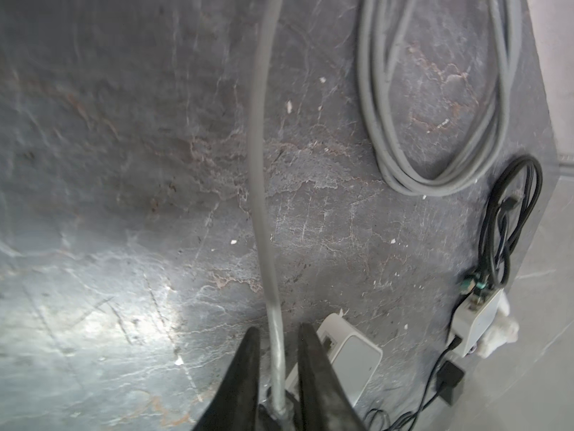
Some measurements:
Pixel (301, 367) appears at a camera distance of 3.2 inches.
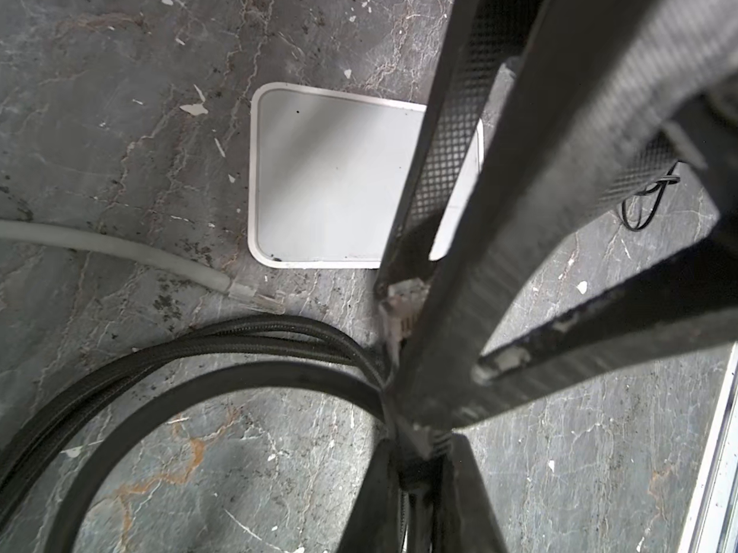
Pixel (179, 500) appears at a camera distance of 6.8 inches.
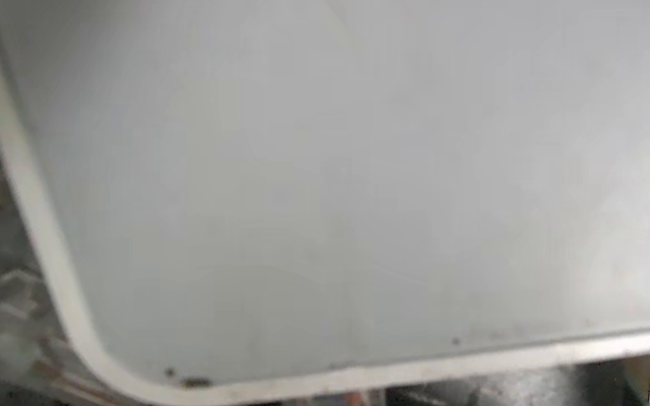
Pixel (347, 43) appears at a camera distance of 2.0 inches.
